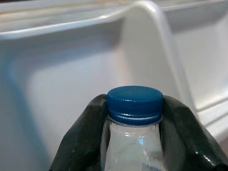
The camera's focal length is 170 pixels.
The straight-line distance between the blue cap @ (135, 102) and point (200, 136) is 2.9 centimeters.
The vector from point (185, 121) to point (188, 110) has a length of 1.4 centimeters.
The camera is separated from the blue cap @ (135, 102) by 7.7 centimeters.
Looking through the camera, point (128, 115) is about 7.7 centimeters away.
